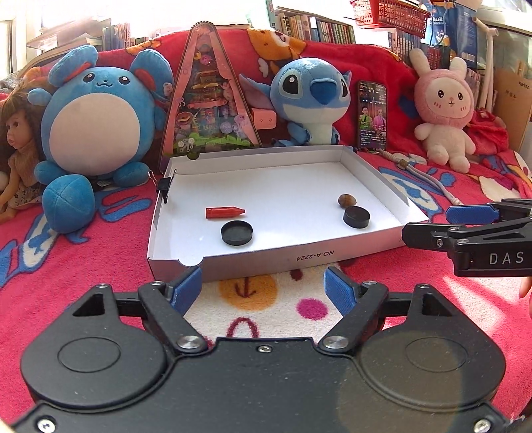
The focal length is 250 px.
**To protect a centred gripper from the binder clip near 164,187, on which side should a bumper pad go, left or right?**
left

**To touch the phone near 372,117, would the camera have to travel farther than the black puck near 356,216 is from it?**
yes

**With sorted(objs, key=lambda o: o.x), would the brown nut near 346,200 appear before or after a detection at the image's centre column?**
after

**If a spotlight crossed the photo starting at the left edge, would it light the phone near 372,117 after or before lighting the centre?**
after

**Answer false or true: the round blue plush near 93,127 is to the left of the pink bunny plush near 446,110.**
true

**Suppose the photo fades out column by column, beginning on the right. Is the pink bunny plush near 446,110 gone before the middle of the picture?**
yes

